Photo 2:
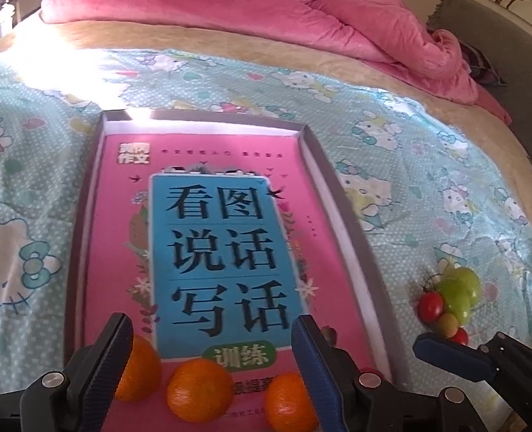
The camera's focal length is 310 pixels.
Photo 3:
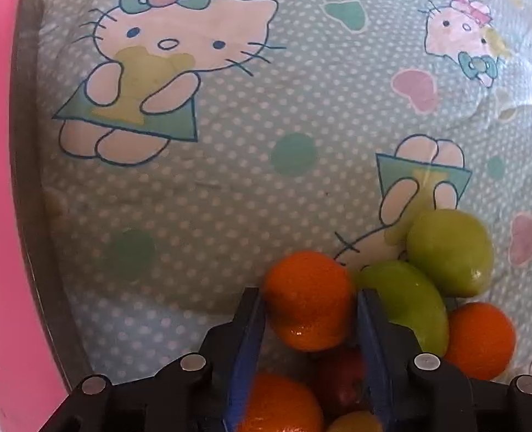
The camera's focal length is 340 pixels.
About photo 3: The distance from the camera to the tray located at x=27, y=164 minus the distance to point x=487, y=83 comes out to -0.08 m.
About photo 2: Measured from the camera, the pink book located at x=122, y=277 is 0.19 m away.
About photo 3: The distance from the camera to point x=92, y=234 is 0.12 m.
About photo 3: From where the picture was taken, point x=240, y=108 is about 0.15 m away.
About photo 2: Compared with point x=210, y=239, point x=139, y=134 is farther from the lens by 0.05 m.
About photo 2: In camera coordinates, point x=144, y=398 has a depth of 0.14 m.
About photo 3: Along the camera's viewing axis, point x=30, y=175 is 0.11 m out.
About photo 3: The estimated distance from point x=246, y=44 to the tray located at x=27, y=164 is 0.12 m.
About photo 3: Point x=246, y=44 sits 0.15 m from the camera.
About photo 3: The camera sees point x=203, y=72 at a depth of 0.15 m.
